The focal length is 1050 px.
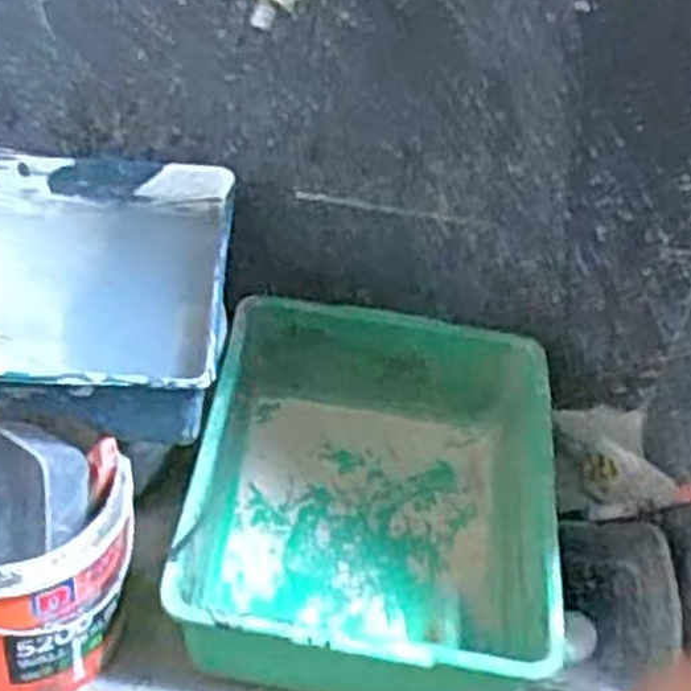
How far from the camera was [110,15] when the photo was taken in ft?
2.950

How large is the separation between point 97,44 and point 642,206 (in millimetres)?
518

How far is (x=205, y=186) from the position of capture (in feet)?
3.055

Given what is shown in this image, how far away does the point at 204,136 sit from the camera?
0.973 meters

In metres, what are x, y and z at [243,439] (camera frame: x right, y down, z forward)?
(-0.105, 0.096, 1.069)

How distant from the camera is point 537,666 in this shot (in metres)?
0.779

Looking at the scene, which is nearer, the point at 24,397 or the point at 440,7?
the point at 24,397

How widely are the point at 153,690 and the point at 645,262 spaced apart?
1.973ft

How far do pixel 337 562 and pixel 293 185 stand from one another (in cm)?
35.5

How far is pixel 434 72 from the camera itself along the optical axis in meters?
0.925

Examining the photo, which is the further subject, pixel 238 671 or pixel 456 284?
pixel 456 284

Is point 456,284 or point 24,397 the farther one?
point 456,284

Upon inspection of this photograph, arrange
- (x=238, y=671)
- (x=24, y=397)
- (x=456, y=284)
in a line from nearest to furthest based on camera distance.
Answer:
1. (x=24, y=397)
2. (x=238, y=671)
3. (x=456, y=284)

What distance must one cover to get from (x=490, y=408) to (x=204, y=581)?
13.76 inches

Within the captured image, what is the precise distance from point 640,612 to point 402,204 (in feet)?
1.386

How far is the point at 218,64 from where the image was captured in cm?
92.7

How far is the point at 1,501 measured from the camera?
2.757ft

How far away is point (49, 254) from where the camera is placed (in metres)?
0.892

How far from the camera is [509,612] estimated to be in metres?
0.935

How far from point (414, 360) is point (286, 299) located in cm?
14.6

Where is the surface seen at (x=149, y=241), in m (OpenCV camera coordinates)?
(-0.179, -0.095, 0.949)

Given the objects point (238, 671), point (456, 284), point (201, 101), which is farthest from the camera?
point (456, 284)

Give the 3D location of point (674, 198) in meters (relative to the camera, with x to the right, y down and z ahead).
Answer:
(0.300, -0.134, 0.987)
